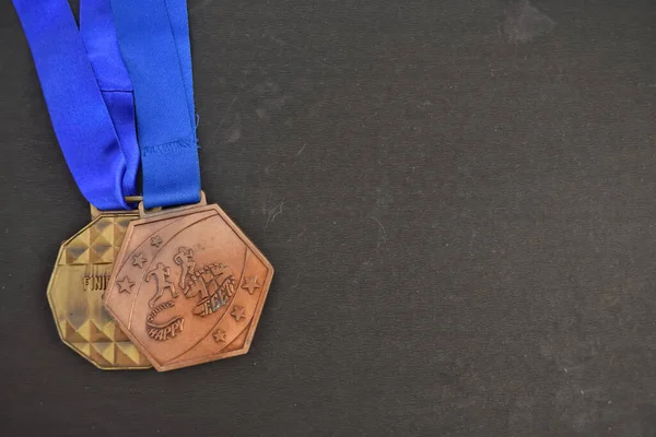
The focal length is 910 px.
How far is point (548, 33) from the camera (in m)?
0.40
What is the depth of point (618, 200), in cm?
39.9
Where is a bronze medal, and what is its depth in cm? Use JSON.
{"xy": [187, 286], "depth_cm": 37.8}
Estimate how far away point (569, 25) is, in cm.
40.1
